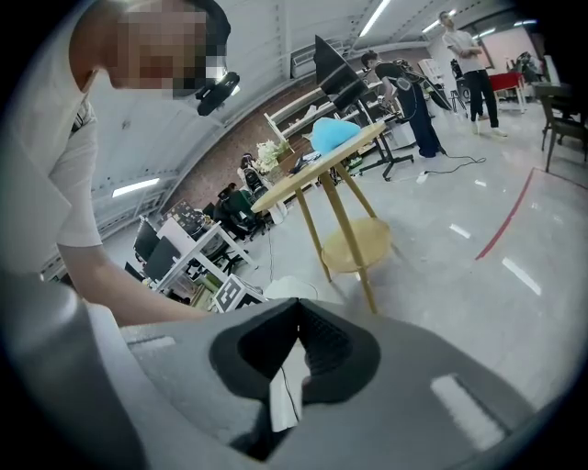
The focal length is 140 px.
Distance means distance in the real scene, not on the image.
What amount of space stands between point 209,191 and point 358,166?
157.29 inches

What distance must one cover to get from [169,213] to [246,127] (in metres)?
3.172

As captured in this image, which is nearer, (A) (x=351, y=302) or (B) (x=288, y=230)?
(A) (x=351, y=302)

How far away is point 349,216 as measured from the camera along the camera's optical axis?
1.417 metres

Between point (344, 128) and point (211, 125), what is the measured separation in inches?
159.62

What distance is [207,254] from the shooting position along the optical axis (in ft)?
6.485

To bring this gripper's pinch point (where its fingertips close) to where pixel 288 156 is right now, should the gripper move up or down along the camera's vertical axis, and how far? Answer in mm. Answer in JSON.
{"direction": "up", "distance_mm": 450}

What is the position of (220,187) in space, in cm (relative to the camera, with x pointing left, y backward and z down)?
(218.7, -357.7, -124.3)

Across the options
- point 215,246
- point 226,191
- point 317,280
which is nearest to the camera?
point 317,280

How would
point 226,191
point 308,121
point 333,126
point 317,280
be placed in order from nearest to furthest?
point 333,126 → point 317,280 → point 226,191 → point 308,121

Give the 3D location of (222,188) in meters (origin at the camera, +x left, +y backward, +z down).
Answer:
(2.132, -3.591, -1.215)

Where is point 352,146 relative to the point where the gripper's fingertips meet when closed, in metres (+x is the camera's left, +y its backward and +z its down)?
(-0.119, -0.142, -0.227)

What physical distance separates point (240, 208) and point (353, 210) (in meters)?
2.094

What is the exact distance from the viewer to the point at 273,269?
1512 millimetres

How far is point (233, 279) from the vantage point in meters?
0.237

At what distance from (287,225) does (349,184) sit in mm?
1780

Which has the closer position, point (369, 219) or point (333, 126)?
point (333, 126)

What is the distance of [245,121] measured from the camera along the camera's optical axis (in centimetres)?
290.6

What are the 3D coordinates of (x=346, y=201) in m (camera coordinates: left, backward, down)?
(-0.636, -1.713, -0.383)

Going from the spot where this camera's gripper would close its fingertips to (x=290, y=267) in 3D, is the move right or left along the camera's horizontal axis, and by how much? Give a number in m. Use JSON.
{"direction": "left", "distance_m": 0.059}

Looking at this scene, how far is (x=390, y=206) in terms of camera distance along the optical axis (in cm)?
112.1

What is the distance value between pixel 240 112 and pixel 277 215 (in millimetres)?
2894

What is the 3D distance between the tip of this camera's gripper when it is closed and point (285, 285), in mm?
495

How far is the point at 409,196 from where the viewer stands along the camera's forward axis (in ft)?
3.404

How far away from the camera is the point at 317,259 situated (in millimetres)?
1200

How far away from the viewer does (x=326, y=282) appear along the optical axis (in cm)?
94.3
